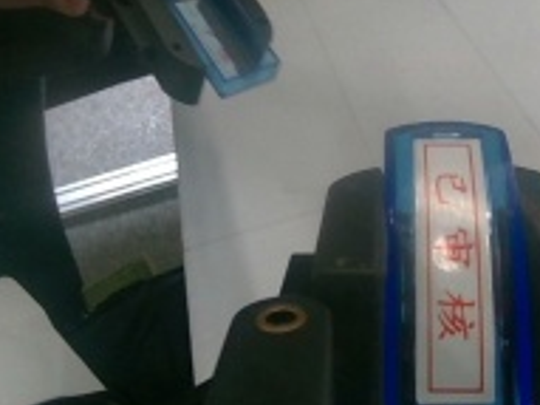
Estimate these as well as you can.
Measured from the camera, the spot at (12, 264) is 0.485 metres away.
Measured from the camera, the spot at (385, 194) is 0.093 metres away.
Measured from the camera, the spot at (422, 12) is 0.422 metres away.
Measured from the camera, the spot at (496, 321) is 0.081 metres away.
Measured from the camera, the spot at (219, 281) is 0.307 metres away.
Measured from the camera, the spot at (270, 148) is 0.363 metres away.
